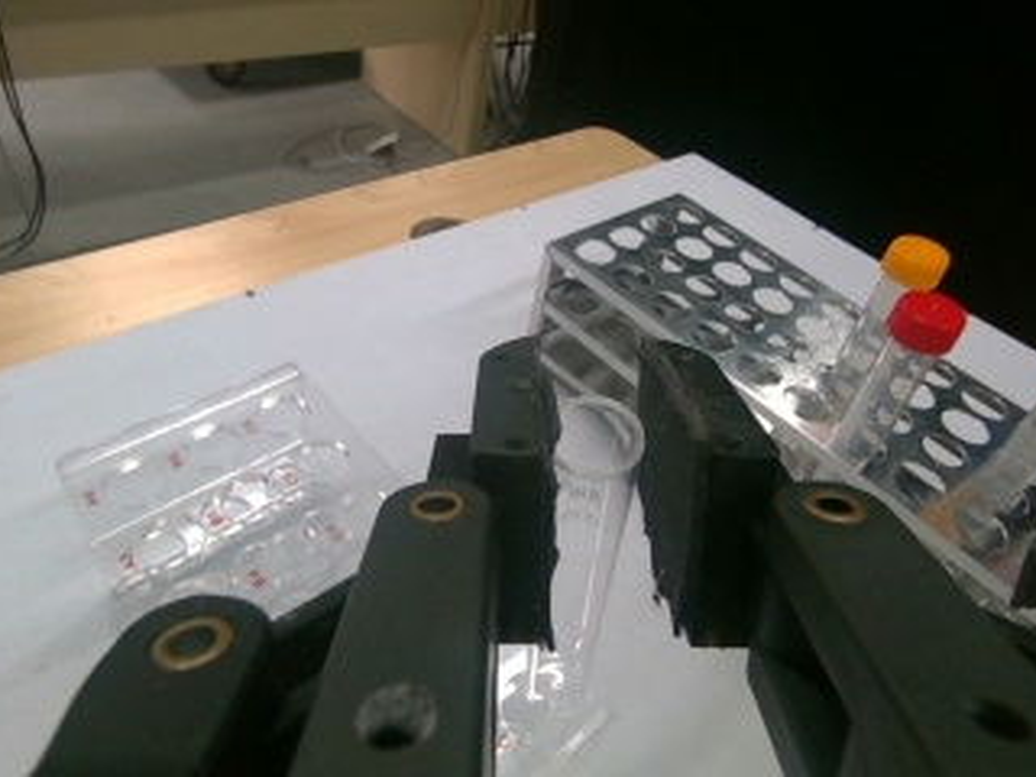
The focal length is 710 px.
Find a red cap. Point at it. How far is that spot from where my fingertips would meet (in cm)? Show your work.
Where the fingertips would meet: at (580, 401), depth ≈ 11.2 cm
Red cap: at (924, 322), depth ≈ 21.6 cm
Forward = object depth - fingertip depth = 21.6 - 11.2 = 10.4 cm
Right of the fingertips ≈ 11.6 cm
Down from the fingertips ≈ -2.3 cm
Straight-line distance = sqrt(forward^2 + right^2 + down^2) = sqrt(10.4^2 + 11.6^2 + (-2.3)^2) = 15.7 cm
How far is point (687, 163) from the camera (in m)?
0.587
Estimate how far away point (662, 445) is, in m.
0.096
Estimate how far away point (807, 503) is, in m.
0.073
